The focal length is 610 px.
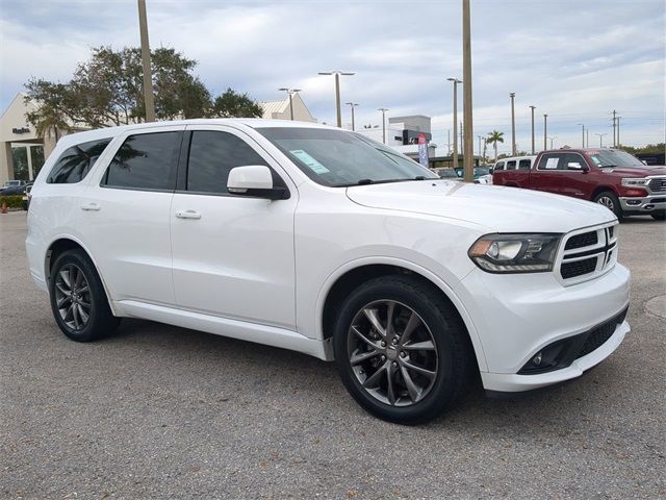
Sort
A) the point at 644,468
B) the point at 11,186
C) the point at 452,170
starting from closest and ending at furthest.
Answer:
the point at 644,468 → the point at 452,170 → the point at 11,186

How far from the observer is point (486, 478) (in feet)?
9.20

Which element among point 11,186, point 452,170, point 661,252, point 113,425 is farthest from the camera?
point 11,186

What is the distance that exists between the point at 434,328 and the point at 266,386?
4.66ft

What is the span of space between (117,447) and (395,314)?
1.65 meters

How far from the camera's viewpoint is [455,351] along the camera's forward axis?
3.13 m

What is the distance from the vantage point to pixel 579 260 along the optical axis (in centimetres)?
327

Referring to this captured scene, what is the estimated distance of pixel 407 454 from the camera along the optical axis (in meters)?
3.06

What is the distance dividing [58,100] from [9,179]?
3615cm

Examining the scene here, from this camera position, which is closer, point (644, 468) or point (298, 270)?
point (644, 468)

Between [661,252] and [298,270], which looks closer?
[298,270]

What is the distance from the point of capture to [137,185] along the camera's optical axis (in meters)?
4.74

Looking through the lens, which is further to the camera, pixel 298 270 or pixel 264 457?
pixel 298 270

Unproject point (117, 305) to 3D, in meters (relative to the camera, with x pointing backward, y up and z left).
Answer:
(-4.91, -0.45, 1.73)

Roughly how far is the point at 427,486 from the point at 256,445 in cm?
95

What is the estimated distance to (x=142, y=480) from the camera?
9.47 feet

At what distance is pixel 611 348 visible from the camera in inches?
136

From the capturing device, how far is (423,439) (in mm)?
3221

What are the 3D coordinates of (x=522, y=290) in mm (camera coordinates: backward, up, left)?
(-3027, -198, -940)

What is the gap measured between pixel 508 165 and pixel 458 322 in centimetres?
1567

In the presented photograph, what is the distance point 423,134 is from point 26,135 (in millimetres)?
51078

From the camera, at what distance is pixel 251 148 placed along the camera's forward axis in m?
4.09

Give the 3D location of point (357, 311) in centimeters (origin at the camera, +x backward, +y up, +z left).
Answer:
(-344, -35, -14)
